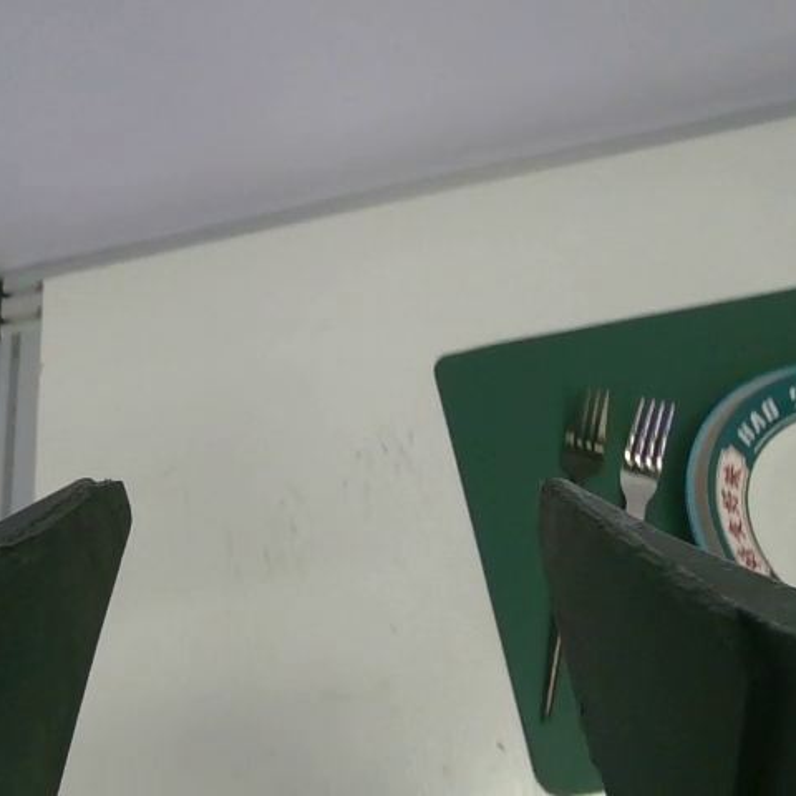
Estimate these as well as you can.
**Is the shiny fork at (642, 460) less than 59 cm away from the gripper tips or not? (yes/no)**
yes

